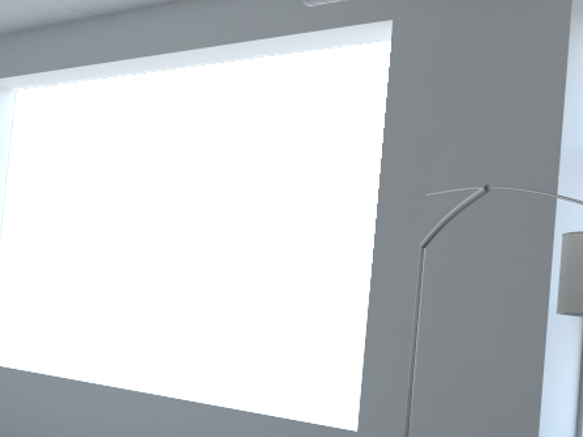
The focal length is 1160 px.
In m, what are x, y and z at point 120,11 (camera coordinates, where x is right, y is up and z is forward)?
(-1.22, 1.48, 8.37)

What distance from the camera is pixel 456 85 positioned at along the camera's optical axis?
609 cm

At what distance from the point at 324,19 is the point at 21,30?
3.40m

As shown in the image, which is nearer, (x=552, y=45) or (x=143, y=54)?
(x=552, y=45)

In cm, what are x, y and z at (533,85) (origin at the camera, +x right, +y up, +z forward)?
(120, 66, 573)

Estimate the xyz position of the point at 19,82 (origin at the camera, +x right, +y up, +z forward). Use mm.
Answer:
(-2217, 1112, 9615)

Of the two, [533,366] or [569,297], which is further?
[533,366]

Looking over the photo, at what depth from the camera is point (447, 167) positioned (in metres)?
6.06

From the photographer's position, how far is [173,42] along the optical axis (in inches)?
311

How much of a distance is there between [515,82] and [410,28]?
812 mm

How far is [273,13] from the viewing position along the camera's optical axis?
721 cm

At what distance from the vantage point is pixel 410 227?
620 cm

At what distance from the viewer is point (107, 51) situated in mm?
8477

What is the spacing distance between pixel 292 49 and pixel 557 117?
2.32 metres

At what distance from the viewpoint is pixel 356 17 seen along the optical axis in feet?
21.9

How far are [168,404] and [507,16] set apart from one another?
3.32 m

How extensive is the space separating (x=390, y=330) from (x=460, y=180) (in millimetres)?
892

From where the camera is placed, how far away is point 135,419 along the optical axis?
7718mm

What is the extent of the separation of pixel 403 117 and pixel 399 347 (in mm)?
1246

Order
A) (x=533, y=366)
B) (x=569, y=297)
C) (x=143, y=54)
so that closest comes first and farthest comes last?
1. (x=569, y=297)
2. (x=533, y=366)
3. (x=143, y=54)

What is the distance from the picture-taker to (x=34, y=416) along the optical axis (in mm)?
8592

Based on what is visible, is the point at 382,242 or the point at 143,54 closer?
the point at 382,242

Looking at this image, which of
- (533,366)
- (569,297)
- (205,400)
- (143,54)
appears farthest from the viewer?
(143,54)
